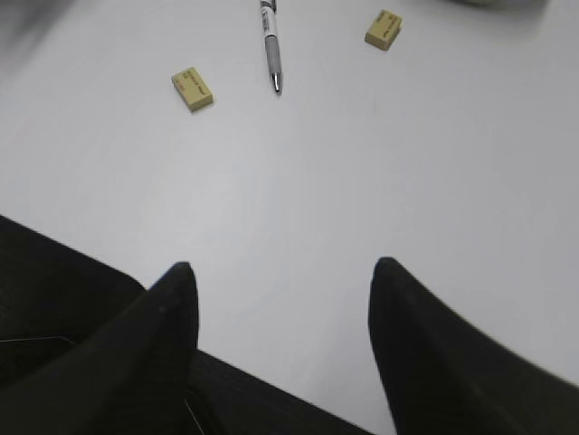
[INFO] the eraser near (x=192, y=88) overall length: 3.4 cm
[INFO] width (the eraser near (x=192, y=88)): 2.2 cm
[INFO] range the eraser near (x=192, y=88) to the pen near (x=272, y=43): 8.2 cm
